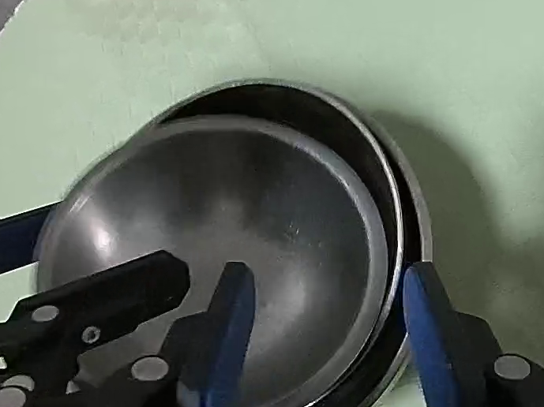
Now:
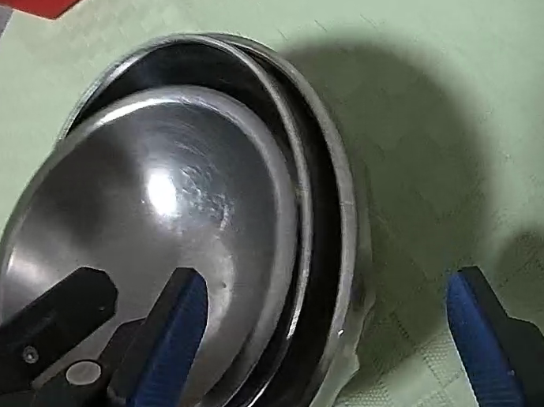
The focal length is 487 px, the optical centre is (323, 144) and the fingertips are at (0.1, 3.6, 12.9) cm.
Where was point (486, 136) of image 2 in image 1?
[497, 218]
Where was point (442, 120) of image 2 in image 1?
[464, 193]
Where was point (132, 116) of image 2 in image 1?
[227, 133]
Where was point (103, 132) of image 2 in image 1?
[193, 138]
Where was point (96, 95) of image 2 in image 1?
[190, 103]
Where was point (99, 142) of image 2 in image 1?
[188, 144]
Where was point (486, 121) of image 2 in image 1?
[495, 198]
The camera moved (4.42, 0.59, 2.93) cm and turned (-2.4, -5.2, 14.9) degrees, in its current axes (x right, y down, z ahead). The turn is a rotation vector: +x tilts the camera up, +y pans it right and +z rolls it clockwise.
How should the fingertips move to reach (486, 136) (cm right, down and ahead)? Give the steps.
Match in image 1: (497, 218)
Lens distortion: too large to triangulate
Depth by eye ≈ 16.2 cm
Right of the camera ≈ 5.6 cm
Down from the camera ≈ -0.3 cm
From the fingertips = (right, down, depth) − fingertips = (5.6, -0.3, 16.2) − (0.1, 3.6, 12.9) = (5.5, -3.9, 3.3) cm
Between the fingers? no
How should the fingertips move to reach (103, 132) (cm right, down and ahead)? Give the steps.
Match in image 1: (193, 138)
Lens distortion: too large to triangulate
Depth by eye ≈ 15.9 cm
Right of the camera ≈ -7.8 cm
Down from the camera ≈ -0.4 cm
From the fingertips = (right, down, depth) − fingertips = (-7.8, -0.4, 15.9) − (0.1, 3.6, 12.9) = (-7.9, -4.0, 3.0) cm
Between the fingers? no
